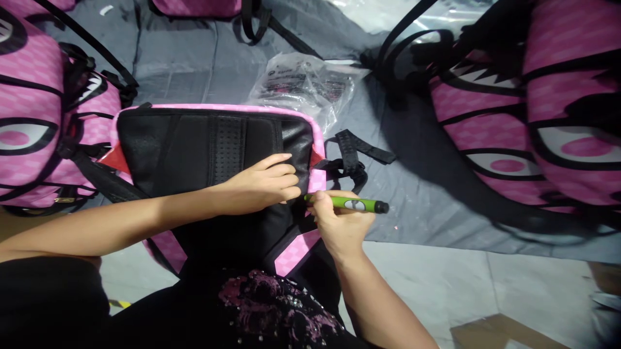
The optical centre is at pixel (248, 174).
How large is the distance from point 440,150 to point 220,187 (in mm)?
488

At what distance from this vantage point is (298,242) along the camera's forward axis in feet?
0.899

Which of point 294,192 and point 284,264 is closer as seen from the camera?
point 294,192

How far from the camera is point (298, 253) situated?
27.8cm

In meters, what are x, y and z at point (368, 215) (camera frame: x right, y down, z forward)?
(0.149, 0.067, 0.190)

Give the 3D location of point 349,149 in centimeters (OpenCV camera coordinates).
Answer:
(18.5, -6.2, 28.0)

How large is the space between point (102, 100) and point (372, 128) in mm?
648

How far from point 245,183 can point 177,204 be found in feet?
0.314

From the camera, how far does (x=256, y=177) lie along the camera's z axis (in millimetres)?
201

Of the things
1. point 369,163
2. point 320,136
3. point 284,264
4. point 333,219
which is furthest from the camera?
point 369,163

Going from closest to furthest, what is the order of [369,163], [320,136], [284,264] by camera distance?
[320,136] < [284,264] < [369,163]

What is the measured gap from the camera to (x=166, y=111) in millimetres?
195

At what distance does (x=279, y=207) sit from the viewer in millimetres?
276

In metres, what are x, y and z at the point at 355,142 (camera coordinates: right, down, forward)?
(0.242, -0.101, 0.347)

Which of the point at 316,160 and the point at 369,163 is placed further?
the point at 369,163

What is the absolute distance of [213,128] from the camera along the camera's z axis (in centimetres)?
21.3

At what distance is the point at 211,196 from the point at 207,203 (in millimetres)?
13

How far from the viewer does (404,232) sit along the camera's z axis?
30.9 cm

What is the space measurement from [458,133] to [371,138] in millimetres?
147

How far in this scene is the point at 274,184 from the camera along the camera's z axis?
0.199m

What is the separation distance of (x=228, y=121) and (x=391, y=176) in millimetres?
375

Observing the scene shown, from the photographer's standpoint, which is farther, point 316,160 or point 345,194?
point 316,160

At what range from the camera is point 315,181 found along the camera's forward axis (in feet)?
0.867
